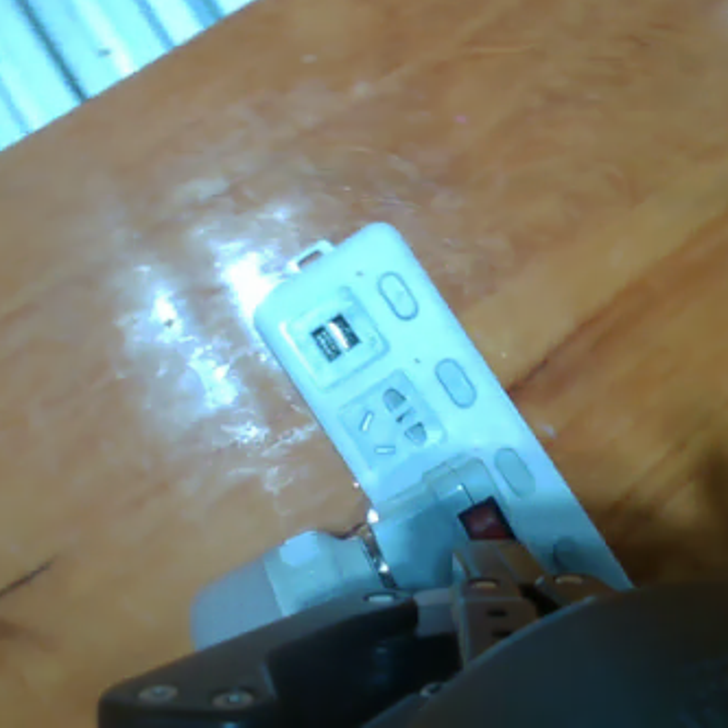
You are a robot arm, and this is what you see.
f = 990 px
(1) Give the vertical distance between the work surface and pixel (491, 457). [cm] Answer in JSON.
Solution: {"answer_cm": 3.1}
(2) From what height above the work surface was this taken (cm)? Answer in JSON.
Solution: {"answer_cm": 42.9}
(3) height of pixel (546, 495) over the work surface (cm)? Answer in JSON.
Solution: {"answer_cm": 3.1}
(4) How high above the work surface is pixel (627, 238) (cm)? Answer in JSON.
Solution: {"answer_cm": 0.0}
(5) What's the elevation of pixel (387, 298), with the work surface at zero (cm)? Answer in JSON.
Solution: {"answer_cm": 3.3}
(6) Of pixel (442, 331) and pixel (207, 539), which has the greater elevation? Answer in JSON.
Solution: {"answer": "pixel (442, 331)"}
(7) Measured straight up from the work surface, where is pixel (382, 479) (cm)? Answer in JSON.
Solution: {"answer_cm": 3.0}
